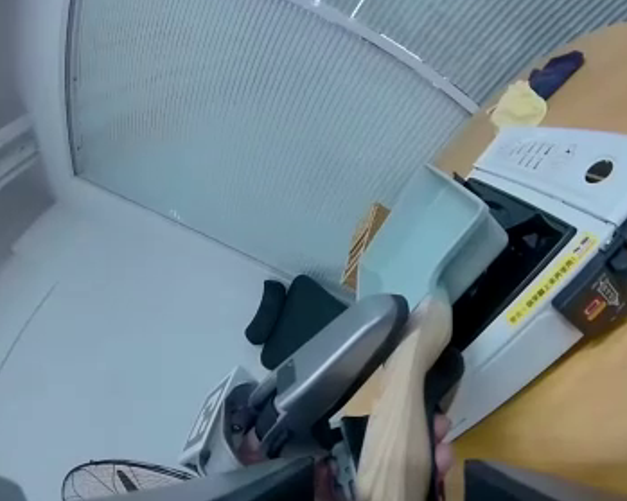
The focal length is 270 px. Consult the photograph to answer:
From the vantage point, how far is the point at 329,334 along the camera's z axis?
0.135 meters

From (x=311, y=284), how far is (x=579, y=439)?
3.859 ft

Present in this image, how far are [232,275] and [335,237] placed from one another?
1.825ft

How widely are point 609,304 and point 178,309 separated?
141.9 centimetres

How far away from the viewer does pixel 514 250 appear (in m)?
0.167

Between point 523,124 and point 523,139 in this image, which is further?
point 523,124

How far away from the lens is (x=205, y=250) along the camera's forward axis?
1392 millimetres

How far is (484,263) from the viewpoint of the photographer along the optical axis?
5.92 inches

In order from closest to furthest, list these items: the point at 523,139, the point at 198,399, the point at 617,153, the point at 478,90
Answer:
1. the point at 617,153
2. the point at 523,139
3. the point at 478,90
4. the point at 198,399

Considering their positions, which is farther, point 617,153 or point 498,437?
point 498,437

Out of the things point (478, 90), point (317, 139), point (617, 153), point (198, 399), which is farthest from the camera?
point (198, 399)

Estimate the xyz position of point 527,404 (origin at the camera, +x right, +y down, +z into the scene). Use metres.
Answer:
(0.171, 0.121, 0.150)

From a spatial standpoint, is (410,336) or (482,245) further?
(482,245)

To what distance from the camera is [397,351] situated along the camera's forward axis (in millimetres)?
115

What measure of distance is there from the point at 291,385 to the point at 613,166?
0.796 feet

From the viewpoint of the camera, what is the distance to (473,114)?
720mm

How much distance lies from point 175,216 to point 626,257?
5.060 ft

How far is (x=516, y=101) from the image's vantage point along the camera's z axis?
0.411 meters

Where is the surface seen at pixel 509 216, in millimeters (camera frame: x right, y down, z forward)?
(148, -34, 179)

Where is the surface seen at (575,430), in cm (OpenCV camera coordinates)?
(17.5, 11.6, 10.0)

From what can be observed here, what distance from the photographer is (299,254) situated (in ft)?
4.190

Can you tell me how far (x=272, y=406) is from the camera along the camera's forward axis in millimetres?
140

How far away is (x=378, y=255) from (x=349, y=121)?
0.678 metres
